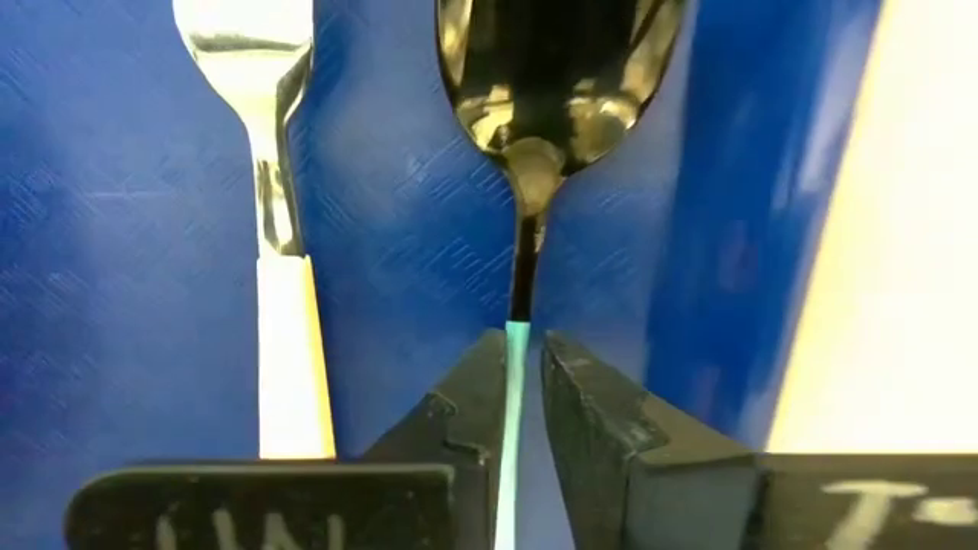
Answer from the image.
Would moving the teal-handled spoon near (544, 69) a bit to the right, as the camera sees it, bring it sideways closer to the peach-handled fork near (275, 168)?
no
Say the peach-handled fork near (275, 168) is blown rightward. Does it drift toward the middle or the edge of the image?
the middle
